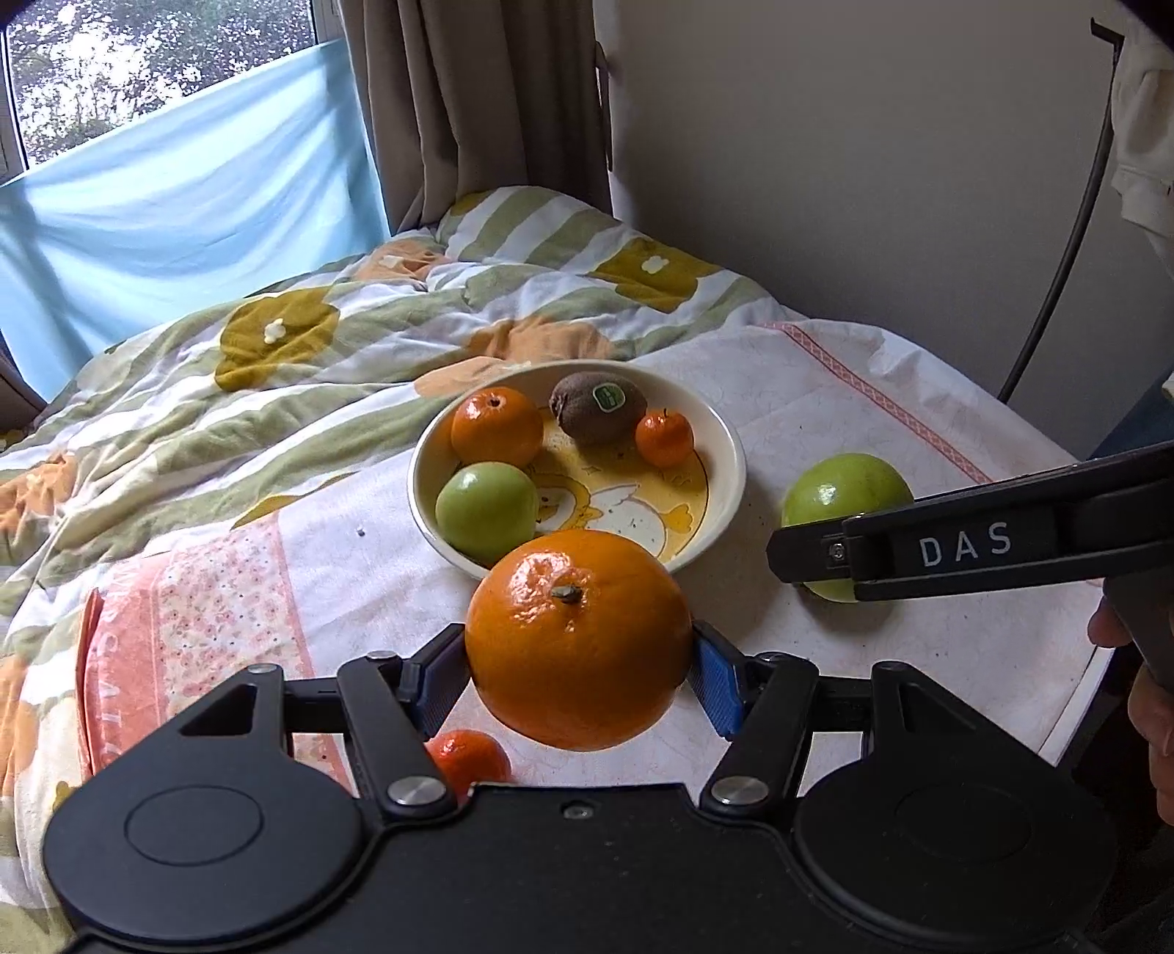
Compute the norm of the vector from the green apple at (x=486, y=508) to the kiwi at (x=596, y=409). [mm] Tell me briefly. -> Roughly 105 mm in a straight line.
will need to grip the kiwi, how wide is it
[mm] Tell me briefly. -> Best guess: 62 mm.
For this photo, is the kiwi or the green apple at (x=486, y=508) closer to the camera? Tell me briefly. -> Going with the green apple.
